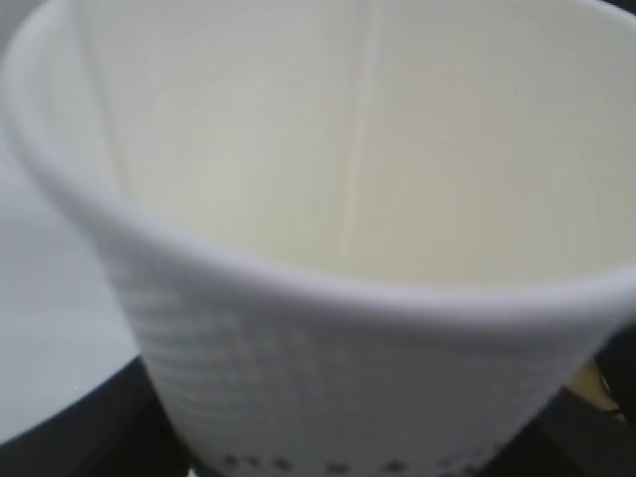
The distance from the camera to the spot at column 57, row 370 is 8.9 in.
From the look of it, the spot at column 75, row 358 is 9.1 in from the camera.
The distance between the lens and the spot at column 31, row 395 is 8.4 in.
Of the spot at column 61, row 310 and the spot at column 27, row 382, the camera is closer to the spot at column 27, row 382.
Relative to the camera, the spot at column 44, row 280 sits at a depth of 10.6 in.
The real-world distance between the spot at column 75, row 358 and the spot at column 16, row 319 is approximately 1.6 in.
The spot at column 61, row 310 lies at a distance from the spot at column 31, row 395 of about 2.0 in.
